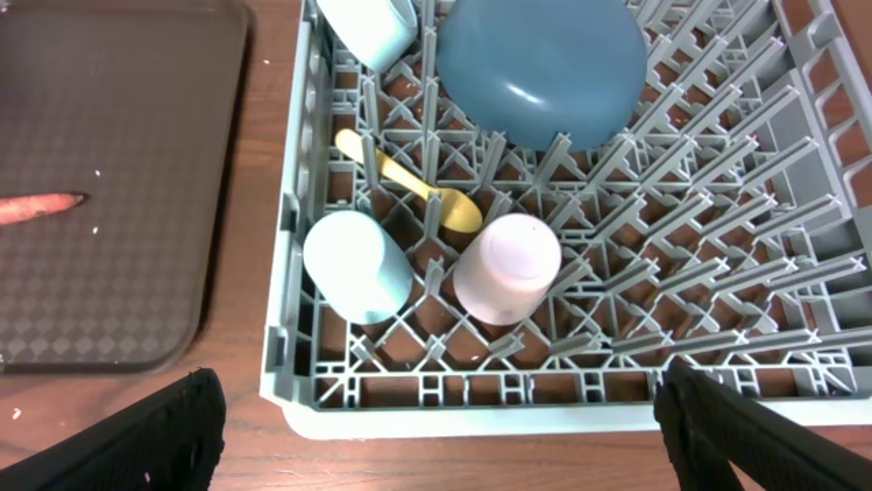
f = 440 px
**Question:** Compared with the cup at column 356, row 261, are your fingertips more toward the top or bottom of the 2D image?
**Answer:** Bottom.

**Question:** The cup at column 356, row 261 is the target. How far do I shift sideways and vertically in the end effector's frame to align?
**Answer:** Left 5.2 cm, then down 6.2 cm.

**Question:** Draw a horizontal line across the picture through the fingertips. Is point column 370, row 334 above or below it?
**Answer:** Above.

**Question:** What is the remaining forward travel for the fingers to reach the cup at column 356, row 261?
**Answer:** 19.2 cm.

